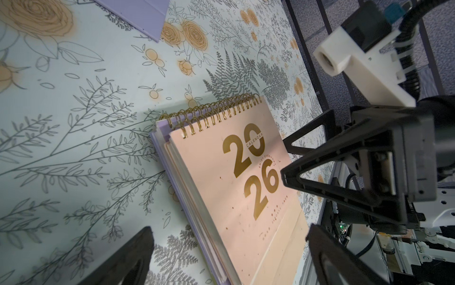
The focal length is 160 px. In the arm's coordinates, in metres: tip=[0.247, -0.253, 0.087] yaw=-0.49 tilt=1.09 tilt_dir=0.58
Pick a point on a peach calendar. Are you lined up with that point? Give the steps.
Peach calendar: pixel (245, 197)
Going straight down, the gripper lands at: (176, 227)
Error right in the picture: about 0.047 m
Error up in the picture: about 0.024 m
Picture right, in the arm's axes = (cos(yaw), sin(yaw)) = (cos(-0.49), sin(-0.49)) = (0.882, -0.471)
Picture up, in the arm's axes = (-sin(yaw), cos(yaw)) = (0.471, 0.882)
Move = error right * picture right + error up * picture up = 0.047 * (0.882, -0.471) + 0.024 * (0.471, 0.882) = (0.053, -0.001) m
Goal = tip + move = (0.247, -0.253) + (0.053, -0.001) = (0.300, -0.254) m
Length of the move = sqrt(0.053^2 + (-0.001)^2) = 0.053 m
Lined up (within 0.02 m)? 0.053 >= 0.02, so no
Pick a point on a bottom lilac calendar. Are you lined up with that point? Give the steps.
Bottom lilac calendar: pixel (160, 138)
Going straight down, the gripper lands at: (176, 227)
Error right in the picture: about -0.035 m
Error up in the picture: about 0.062 m
Picture right, in the arm's axes = (cos(yaw), sin(yaw)) = (cos(-0.49), sin(-0.49)) = (0.882, -0.471)
Picture up, in the arm's axes = (-sin(yaw), cos(yaw)) = (0.471, 0.882)
Move = error right * picture right + error up * picture up = -0.035 * (0.882, -0.471) + 0.062 * (0.471, 0.882) = (-0.002, 0.071) m
Goal = tip + move = (0.247, -0.253) + (-0.002, 0.071) = (0.245, -0.182) m
Length of the move = sqrt((-0.002)^2 + 0.071^2) = 0.071 m
Lined up (within 0.02 m)? 0.071 >= 0.02, so no
